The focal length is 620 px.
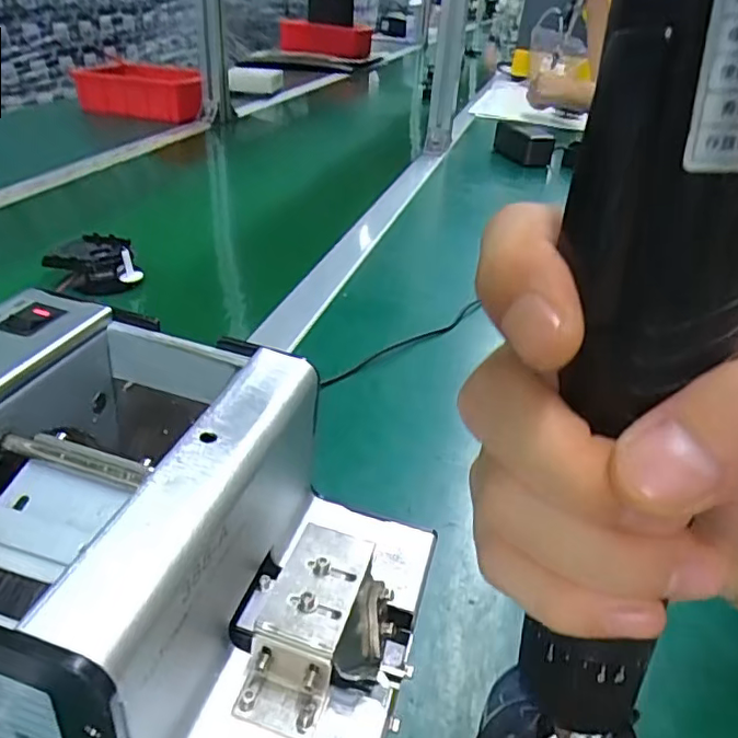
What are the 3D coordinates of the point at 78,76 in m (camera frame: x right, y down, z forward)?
(-0.541, -0.545, 1.146)

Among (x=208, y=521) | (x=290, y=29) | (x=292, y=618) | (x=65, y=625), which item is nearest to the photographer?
(x=65, y=625)

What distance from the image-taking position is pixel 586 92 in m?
1.48

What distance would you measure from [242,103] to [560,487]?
1.62 metres

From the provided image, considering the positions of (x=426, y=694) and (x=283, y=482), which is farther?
(x=426, y=694)

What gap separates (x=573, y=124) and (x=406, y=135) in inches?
23.46

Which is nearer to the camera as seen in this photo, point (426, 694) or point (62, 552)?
point (62, 552)

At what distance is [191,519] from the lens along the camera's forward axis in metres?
0.15

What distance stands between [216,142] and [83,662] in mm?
1188

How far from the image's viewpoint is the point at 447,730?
257mm

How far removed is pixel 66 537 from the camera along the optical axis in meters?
0.17

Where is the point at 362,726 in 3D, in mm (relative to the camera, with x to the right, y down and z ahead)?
(-2, 104, 180)

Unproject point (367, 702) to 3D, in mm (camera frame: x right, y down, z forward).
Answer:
(0, 100, 185)

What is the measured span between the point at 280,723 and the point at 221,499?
0.07m

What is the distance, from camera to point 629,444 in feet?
0.39

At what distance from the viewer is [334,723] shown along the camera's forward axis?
17.9cm

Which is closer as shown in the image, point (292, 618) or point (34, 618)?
point (34, 618)

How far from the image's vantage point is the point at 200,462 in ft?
0.56

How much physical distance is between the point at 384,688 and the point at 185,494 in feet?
0.31

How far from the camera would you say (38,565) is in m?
0.17

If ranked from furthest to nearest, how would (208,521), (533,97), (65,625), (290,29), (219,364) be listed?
(290,29), (533,97), (219,364), (208,521), (65,625)

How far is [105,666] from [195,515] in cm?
4.1

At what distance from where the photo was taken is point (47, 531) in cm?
17.1
